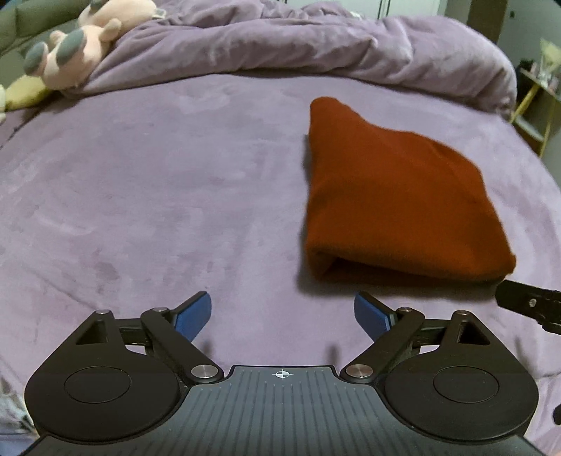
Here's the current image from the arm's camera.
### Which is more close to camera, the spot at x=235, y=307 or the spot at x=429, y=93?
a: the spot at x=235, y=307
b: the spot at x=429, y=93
a

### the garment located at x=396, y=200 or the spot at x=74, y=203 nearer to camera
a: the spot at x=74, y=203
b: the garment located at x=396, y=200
b

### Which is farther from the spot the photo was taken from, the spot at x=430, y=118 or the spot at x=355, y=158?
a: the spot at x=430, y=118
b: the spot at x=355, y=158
a

